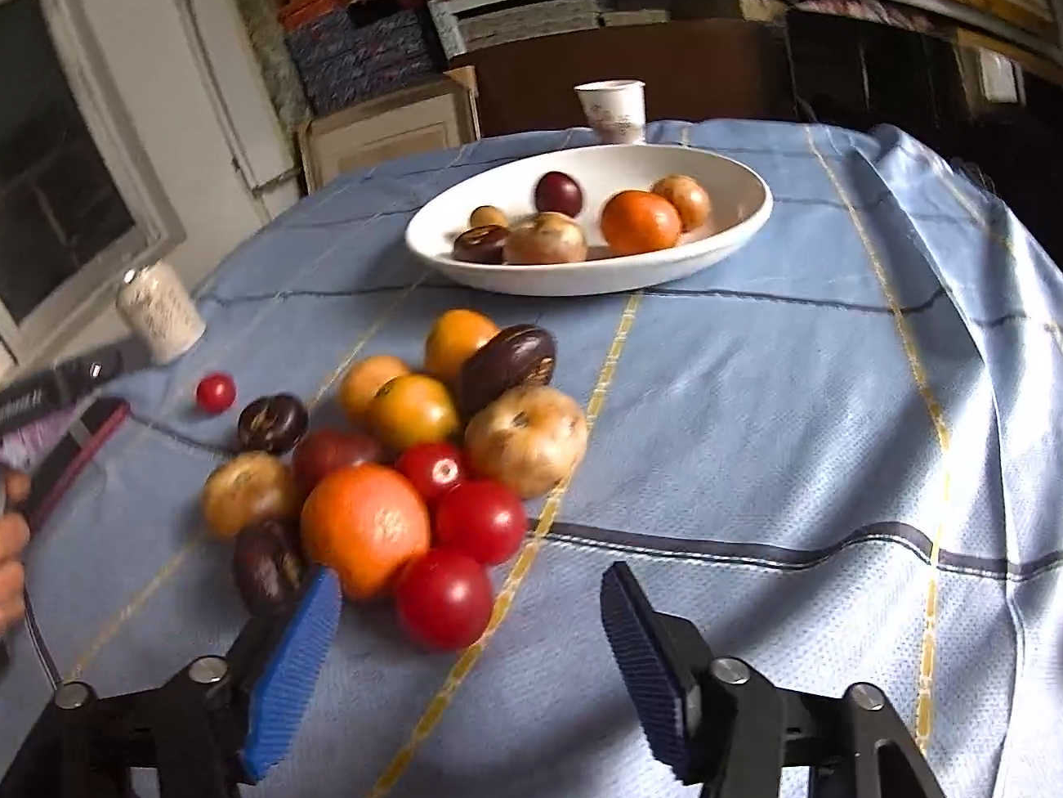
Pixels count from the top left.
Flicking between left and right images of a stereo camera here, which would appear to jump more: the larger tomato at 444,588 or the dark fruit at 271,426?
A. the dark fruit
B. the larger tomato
B.
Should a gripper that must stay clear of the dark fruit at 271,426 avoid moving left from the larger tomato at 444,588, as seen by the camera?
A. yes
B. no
A.
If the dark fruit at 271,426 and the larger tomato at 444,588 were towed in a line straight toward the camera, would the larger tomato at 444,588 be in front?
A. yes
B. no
A.
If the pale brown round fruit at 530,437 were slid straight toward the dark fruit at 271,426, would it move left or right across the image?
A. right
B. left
B.
